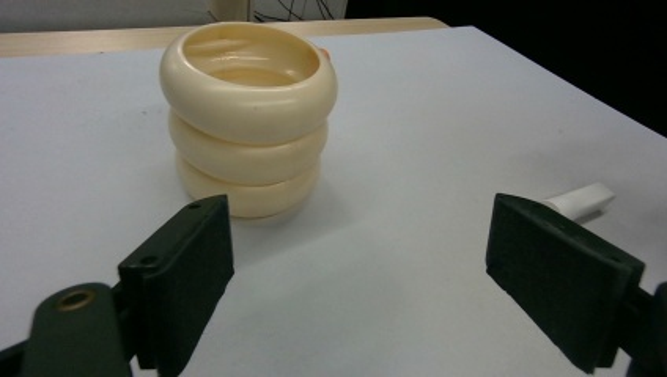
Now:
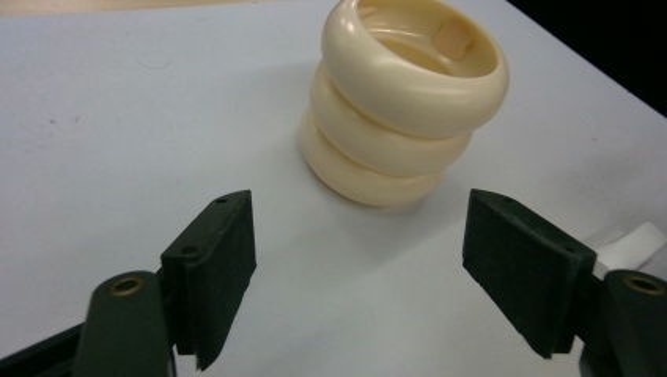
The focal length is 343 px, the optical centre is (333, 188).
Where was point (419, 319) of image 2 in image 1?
[405, 240]
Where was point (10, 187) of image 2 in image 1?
[117, 150]
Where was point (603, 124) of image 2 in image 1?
[568, 121]
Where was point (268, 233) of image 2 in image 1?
hidden
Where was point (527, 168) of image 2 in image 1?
[498, 150]
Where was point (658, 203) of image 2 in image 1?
[614, 176]
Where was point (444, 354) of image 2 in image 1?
[424, 262]
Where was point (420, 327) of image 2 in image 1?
[406, 245]
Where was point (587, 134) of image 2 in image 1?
[553, 127]
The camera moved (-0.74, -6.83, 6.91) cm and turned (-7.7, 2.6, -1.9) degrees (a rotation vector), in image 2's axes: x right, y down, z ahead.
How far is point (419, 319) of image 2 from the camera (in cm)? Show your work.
Match in image 1: (405, 240)
Lens distortion: small
Without the rotation = (405, 240) rotated by (7.7, -2.6, 1.9) degrees = (387, 195)
Parallax in y = 195 − 319 = -124 px
Pixels from centre = 195 − 188 = 7 px
Depth = (focal length × move down − pixels from centre × move ahead) ÷ parallax = (343 × (-6.83) − 7 × 6.91) ÷ (-124) = (-2342.69 − 48.37) ÷ (-124) = -2391.06 ÷ (-124) = 19.3 cm
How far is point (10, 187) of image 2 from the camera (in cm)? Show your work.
Match in image 1: (117, 150)
Lens distortion: small
Without the rotation = (117, 150) rotated by (7.7, -2.6, 1.9) degrees = (91, 92)
Parallax in y = 92 − 187 = -95 px
Pixels from centre = 92 − 188 = -96 px
Depth = (focal length × move down − pixels from centre × move ahead) ÷ parallax = (343 × (-6.83) − (-96) × 6.91) ÷ (-95) = (-2342.69 − (-663.36)) ÷ (-95) = -1679.33 ÷ (-95) = 17.7 cm
